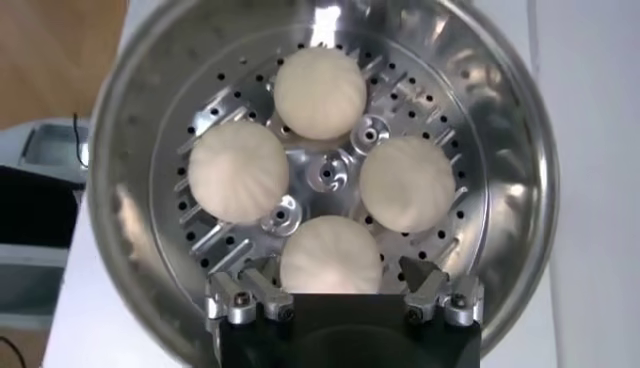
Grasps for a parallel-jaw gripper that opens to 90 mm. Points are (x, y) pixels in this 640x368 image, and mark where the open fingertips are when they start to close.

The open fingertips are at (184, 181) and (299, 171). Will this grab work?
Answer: Yes

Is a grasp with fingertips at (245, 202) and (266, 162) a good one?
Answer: No

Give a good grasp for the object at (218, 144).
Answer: [[191, 209], [289, 140]]

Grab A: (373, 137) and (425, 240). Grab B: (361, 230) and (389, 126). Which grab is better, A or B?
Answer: A

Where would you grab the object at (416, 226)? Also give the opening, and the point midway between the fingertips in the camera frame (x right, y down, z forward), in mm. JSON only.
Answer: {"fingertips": [[369, 139], [435, 234]], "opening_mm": 90, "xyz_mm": [61, 0, 256]}

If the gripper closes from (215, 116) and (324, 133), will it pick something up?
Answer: No

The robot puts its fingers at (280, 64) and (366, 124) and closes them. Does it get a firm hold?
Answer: Yes

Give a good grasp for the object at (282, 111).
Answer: [[265, 92], [372, 106]]

